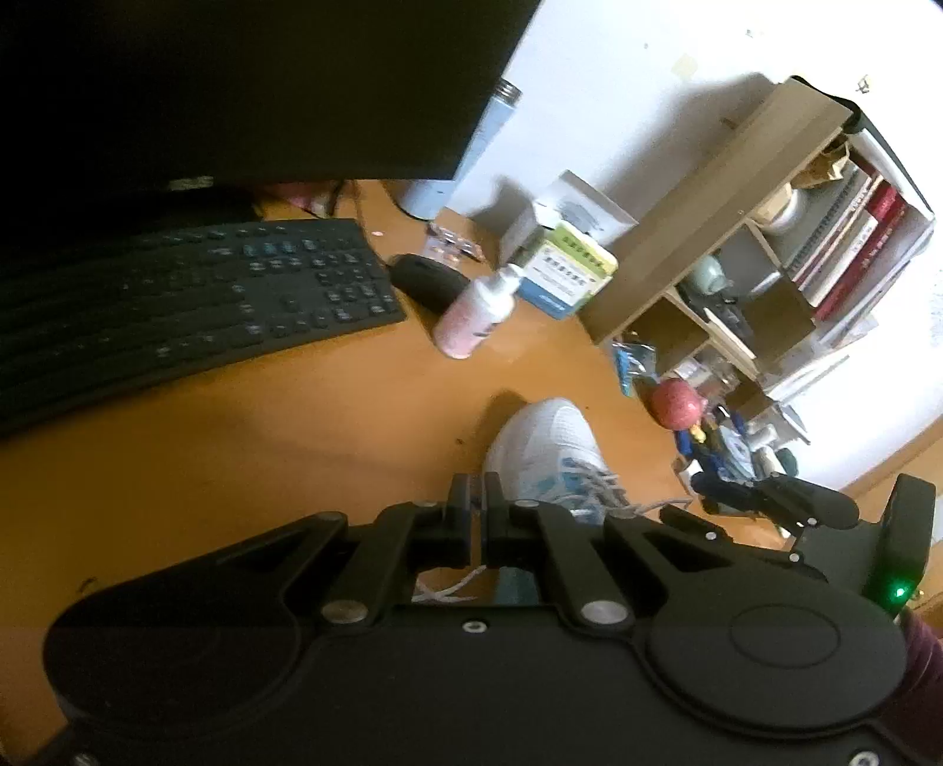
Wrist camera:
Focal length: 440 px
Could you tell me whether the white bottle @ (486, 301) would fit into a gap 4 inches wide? Yes.
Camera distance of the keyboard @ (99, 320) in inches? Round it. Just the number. 8
